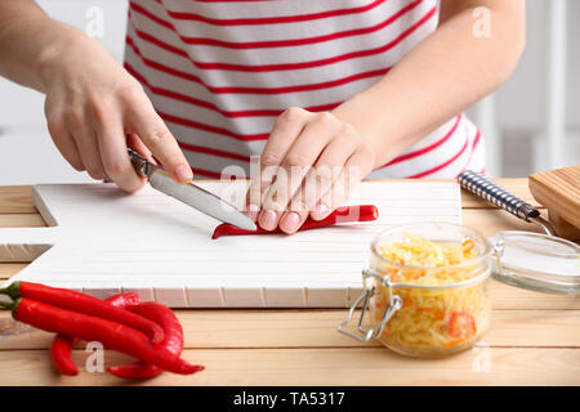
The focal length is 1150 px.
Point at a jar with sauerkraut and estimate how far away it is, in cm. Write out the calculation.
Location: (425, 290)
Endpoints: (364, 340), (481, 234)
Span in the image = √((481 − 364)² + (340 − 234)²) = 158 px
Physical span ≈ 9.7 cm
Depth = focal length × physical span / span in the image = 1150 × 9.7 / 158 = 70.6 cm
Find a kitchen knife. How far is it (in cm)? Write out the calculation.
Location: (191, 195)
Endpoints: (129, 155), (255, 229)
Span in the image = √((255 − 129)² + (229 − 155)²) = 146 px
Physical span ≈ 11.3 cm
Depth = focal length × physical span / span in the image = 1150 × 11.3 / 146 = 89.0 cm
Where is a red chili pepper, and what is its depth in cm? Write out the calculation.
Location: (98, 334)
Endpoints: (0, 303), (199, 367)
Span in the image = √((199 − 0)² + (367 − 303)²) = 209 px
Physical span ≈ 13.1 cm
Depth = focal length × physical span / span in the image = 1150 × 13.1 / 209 = 72.1 cm
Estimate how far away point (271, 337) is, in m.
0.747
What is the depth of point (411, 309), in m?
0.701
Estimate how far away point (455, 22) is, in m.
0.998
